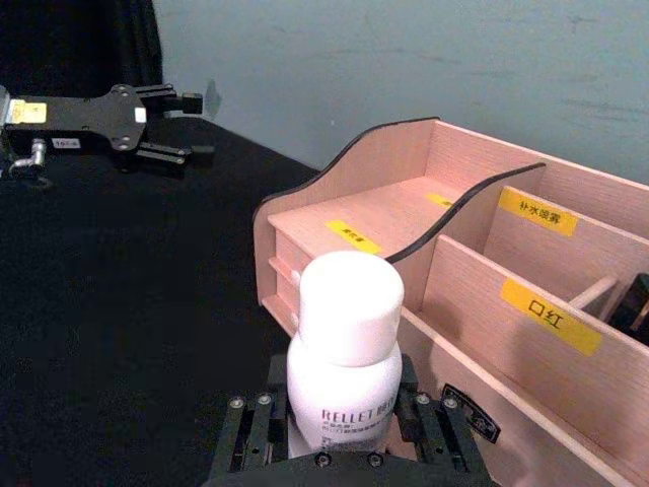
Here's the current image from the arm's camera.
Query: From where this photo was taken, how far away is the bottle at x=345, y=355? (Unit: cm)
Result: 12.0 cm
Query: Give the depth of the pink box at x=385, y=213 relative to the camera. (Unit: cm)
Result: 31.3 cm
Query: Pixel x=487, y=102 is how far from the camera? (Unit: cm)
Result: 39.3 cm
Query: Estimate the camera's range to pixel x=538, y=255. (Unit: cm)
Result: 25.5 cm
Query: Compare pixel x=59, y=175 with pixel x=552, y=284: which one is closer to the camera?
Result: pixel x=552, y=284
Query: Tell me the distance from the viewpoint to pixel x=185, y=187. (Unit: cm)
Result: 53.3 cm
Query: Camera distance of pixel x=370, y=100? (Unit: cm)
Result: 50.0 cm
Query: What depth would a depth sensor at the camera report for pixel x=204, y=188? (Unit: cm)
Result: 53.4 cm
